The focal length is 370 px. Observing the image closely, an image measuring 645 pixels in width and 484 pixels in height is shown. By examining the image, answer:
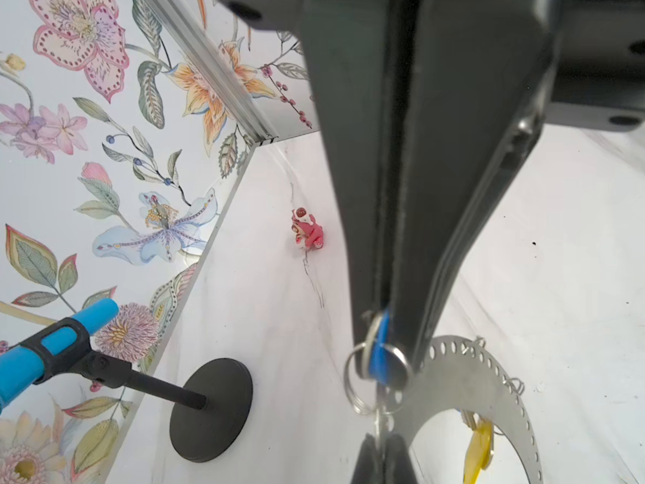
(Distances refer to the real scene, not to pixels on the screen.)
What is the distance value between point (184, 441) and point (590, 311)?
477mm

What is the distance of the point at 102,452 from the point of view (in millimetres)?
566

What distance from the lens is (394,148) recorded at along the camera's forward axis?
69 mm

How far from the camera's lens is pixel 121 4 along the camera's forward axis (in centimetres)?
66.2

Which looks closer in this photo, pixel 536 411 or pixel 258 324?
pixel 536 411

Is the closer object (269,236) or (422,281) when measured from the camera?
(422,281)

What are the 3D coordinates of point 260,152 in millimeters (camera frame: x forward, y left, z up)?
(801, 121, 174)

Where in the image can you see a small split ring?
(376,381)

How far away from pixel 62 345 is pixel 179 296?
0.346 metres

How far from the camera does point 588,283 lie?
1.077 feet

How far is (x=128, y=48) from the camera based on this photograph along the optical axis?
0.669 metres

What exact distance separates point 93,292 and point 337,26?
0.633m

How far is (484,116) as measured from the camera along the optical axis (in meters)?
0.057

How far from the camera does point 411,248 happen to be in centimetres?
7.1

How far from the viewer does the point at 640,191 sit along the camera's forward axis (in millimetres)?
347

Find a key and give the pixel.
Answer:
(379,422)

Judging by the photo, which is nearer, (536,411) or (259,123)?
(536,411)

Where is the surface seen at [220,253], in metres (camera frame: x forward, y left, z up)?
(0.671, 0.169, -0.019)

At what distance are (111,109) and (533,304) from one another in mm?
664
